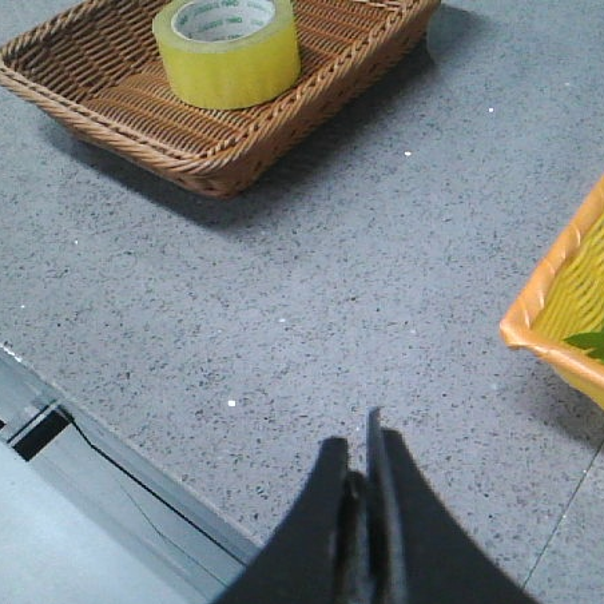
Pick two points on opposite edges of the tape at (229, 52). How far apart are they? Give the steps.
Physical size ≈ 10.6 cm
Edge pixels: (161, 54), (298, 54)
Apparent size = 298 - 161 = 137 px
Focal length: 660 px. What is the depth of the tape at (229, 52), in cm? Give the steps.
Depth = focal length * physical size / apparent size = 660 * 10.6 / 137 = 51.1 cm
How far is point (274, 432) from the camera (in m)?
0.36
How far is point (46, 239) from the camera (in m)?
0.46
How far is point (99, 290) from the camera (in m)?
0.43
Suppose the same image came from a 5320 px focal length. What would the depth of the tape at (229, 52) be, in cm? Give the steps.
Depth = focal length * physical size / apparent size = 5320 * 10.6 / 137 = 411.6 cm
